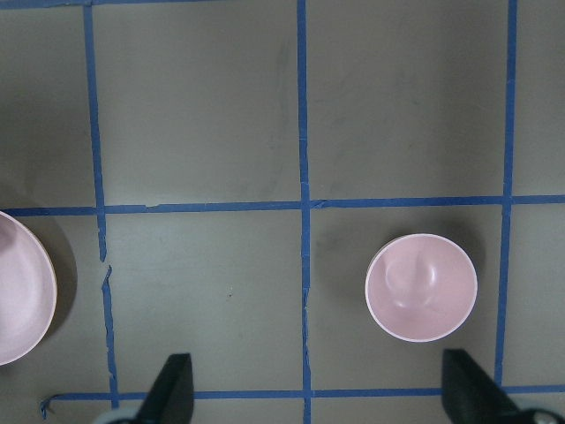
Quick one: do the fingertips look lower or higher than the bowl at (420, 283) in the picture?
lower
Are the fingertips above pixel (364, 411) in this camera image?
yes
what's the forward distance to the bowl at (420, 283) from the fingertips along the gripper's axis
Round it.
around 13 inches
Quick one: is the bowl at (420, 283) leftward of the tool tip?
no
